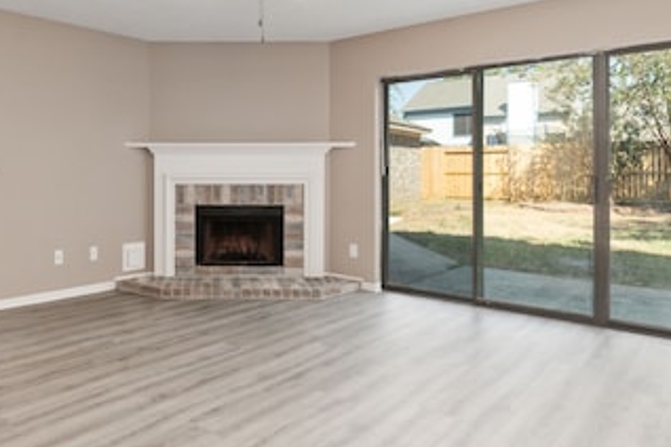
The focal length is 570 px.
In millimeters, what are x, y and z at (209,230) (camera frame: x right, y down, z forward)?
(-1378, 76, 5946)

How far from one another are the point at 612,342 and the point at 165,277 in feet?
12.2

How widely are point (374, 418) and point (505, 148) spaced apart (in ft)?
10.2

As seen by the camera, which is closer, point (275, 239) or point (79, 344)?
point (79, 344)

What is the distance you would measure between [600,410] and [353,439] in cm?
136

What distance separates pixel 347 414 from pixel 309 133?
3601 mm

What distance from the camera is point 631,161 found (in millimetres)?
4861

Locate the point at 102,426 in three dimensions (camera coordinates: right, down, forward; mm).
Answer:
(-1097, 951, 2545)

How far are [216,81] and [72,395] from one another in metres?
3.81

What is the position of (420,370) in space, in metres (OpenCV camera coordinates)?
(0.45, 0.87, 3.70)

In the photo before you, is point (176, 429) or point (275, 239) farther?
point (275, 239)

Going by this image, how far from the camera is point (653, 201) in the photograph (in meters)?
4.83

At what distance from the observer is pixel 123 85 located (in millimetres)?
5376

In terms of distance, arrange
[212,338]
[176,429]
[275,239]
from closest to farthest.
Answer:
1. [176,429]
2. [212,338]
3. [275,239]

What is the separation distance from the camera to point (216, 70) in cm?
577

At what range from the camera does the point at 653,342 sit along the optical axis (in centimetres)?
464

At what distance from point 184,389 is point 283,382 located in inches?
22.3

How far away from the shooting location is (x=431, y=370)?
3708mm

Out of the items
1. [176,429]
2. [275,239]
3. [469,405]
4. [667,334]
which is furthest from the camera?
[275,239]

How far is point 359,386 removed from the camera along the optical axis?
333cm

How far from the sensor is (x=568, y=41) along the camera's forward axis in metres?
4.84

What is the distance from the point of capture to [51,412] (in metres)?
2.64

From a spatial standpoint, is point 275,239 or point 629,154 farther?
point 275,239
